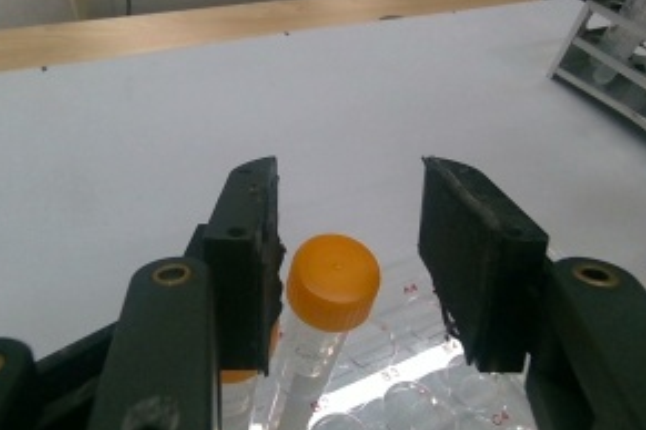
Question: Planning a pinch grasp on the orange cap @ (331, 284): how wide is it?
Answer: 0.8 in

